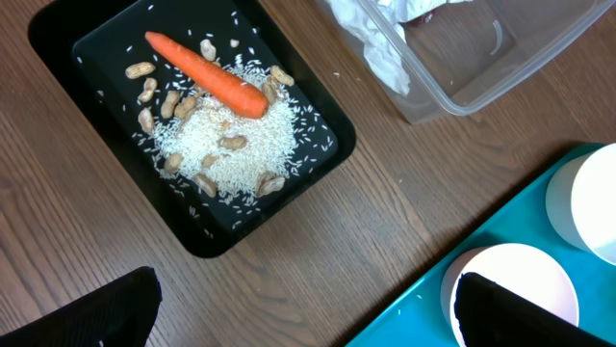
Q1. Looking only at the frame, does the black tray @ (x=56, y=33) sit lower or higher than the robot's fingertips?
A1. higher

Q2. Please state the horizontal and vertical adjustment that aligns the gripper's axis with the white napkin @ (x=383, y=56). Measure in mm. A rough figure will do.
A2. 76 mm right, 40 mm up

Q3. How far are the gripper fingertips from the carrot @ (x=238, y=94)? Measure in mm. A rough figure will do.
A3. approximately 229 mm

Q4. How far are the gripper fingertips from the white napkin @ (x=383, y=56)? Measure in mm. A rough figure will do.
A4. approximately 280 mm

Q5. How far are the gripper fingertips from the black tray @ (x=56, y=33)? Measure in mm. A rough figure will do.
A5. approximately 355 mm

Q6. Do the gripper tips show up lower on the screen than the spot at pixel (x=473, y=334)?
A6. no

